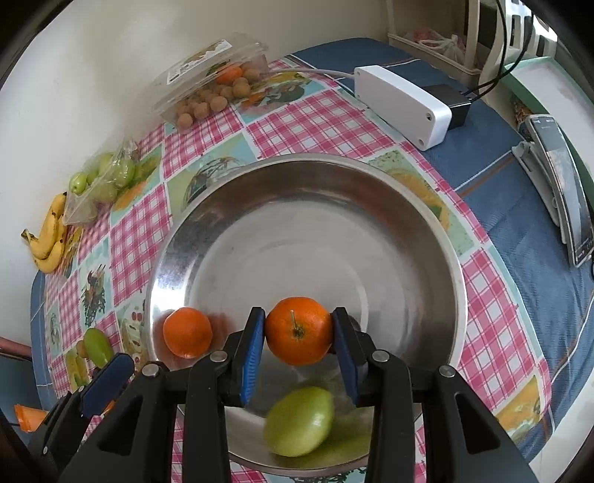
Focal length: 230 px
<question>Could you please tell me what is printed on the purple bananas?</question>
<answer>The bananas are yellow, not purple.</answer>
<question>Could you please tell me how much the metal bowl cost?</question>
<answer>I'm sorry, but the photo can't show what the bowl cost.</answer>
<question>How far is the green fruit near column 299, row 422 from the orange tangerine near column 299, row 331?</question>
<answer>5.8 centimeters</answer>
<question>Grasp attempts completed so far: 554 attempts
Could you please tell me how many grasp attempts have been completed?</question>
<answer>So far, 554 grasp attempts have been completed.</answer>
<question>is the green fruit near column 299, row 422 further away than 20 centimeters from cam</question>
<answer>nope</answer>
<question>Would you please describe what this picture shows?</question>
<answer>A black gripper is at an orange fruit over a shiny metal bowl, on a surface with a pink checked cloth and other fruit around it.</answer>
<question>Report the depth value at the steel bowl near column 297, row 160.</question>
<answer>16.2 centimeters</answer>
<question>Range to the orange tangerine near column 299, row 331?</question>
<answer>10.4 centimeters</answer>
